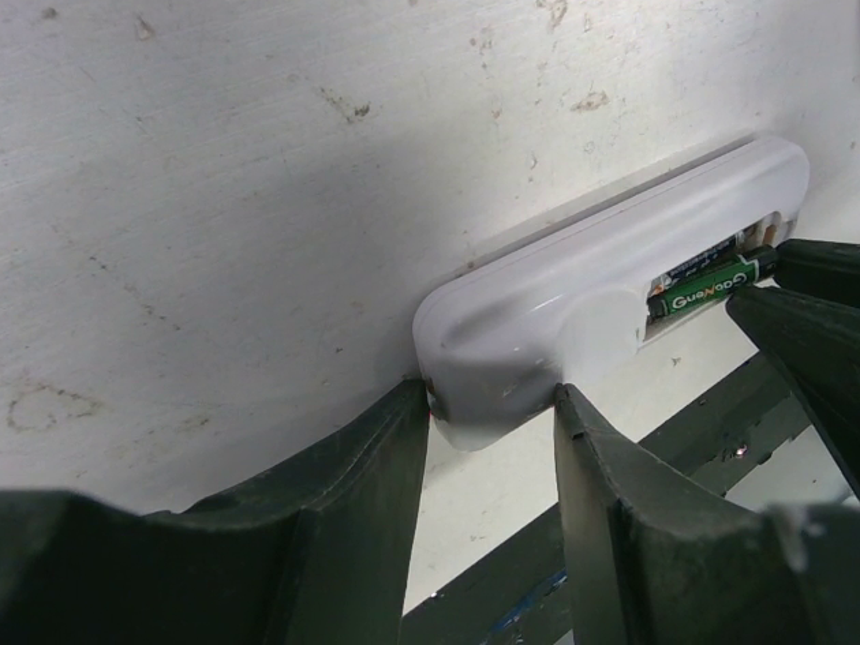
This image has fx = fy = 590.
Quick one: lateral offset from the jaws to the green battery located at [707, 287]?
The side-to-side move that centers the gripper on the green battery located at [707, 287] is 0.061 m right.
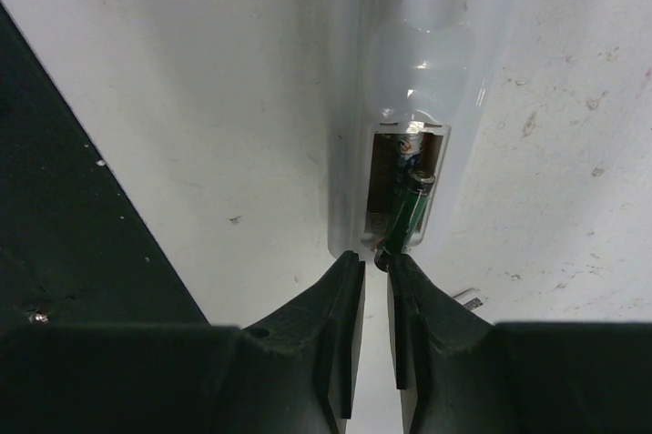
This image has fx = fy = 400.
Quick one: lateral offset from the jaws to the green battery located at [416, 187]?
The side-to-side move that centers the gripper on the green battery located at [416, 187] is 0.014 m right.
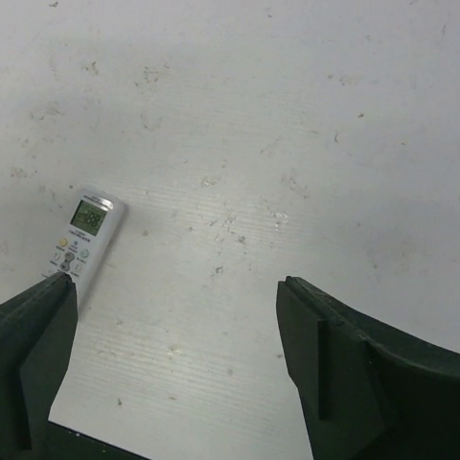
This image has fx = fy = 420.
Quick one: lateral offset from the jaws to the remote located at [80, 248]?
The side-to-side move that centers the gripper on the remote located at [80, 248] is 0.092 m left.
